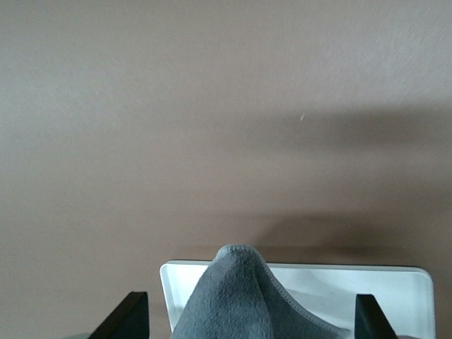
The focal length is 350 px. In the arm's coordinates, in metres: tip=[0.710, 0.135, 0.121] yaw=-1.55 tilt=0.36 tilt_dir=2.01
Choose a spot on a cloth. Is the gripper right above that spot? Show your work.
Cloth: at (236, 326)
Spot straight below the gripper: (315, 207)
Gap right in the image ≈ -0.020 m
Gap up in the image ≈ -0.035 m
Image right, in the arm's axes = (cos(yaw), sin(yaw)) = (cos(-1.55), sin(-1.55)) = (0.021, -1.000)
Image up, in the arm's axes = (-sin(yaw), cos(yaw)) = (1.000, 0.021)
Move = gap right × image right + gap up × image up = -0.020 × (0.021, -1.000) + (-0.035) × (1.000, 0.021) = (-0.035, 0.019) m
New position = tip + move = (0.710, 0.135) + (-0.035, 0.019) = (0.675, 0.154) m
Distance to move = √((-0.035)² + 0.019²) = 0.040 m
Lined up (within 0.02 m)? 0.040 ≥ 0.02, so no
